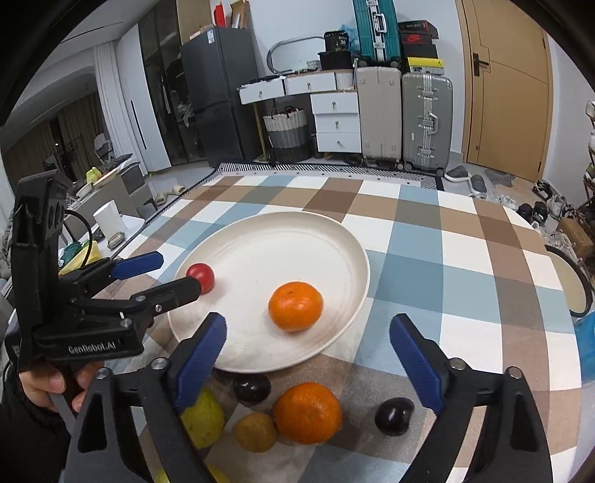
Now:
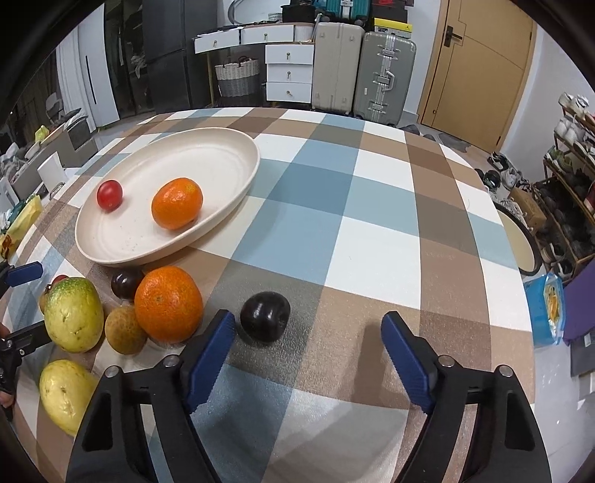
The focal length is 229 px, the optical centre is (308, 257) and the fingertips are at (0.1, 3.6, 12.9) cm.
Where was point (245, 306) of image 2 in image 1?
[380, 411]
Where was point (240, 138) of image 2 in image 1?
[338, 229]
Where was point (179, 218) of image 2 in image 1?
[301, 324]
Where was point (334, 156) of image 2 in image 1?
[422, 242]
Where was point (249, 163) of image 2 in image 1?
[358, 263]
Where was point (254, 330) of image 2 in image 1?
[389, 429]
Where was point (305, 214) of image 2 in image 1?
[412, 314]
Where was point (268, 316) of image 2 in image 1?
[402, 418]
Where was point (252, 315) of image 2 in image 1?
[387, 419]
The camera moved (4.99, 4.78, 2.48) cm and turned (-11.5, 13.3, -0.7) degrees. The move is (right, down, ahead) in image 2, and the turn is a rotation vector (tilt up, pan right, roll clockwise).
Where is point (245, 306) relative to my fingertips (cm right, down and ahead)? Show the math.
Same point in image 1: (380, 411)
Lens distortion: too large to triangulate
Depth by eye ≈ 11.7 cm
Right of the camera = (x - centre x) · depth / focal length = (245 - 308) · 11.7 / 229 = -3.2 cm
Down from the camera = (y - centre y) · depth / focal length = (306 - 257) · 11.7 / 229 = 2.5 cm
From the fingertips = (right, down, depth) - fingertips = (-3.2, 2.5, 11.7) - (0.1, 3.6, 12.9) = (-3.3, -1.1, -1.2) cm
If I closed now, would that point be between the fingertips? maybe
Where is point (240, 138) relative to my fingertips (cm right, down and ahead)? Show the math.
Same point in image 1: (338, 229)
Lens distortion: too large to triangulate
Depth by eye ≈ 21.7 cm
Right of the camera ≈ -7.4 cm
Down from the camera ≈ -13.0 cm
From the fingertips = (right, down, depth) - fingertips = (-7.4, -13.0, 21.7) - (0.1, 3.6, 12.9) = (-7.5, -16.6, 8.8) cm
If I closed now, would that point be between the fingertips? no
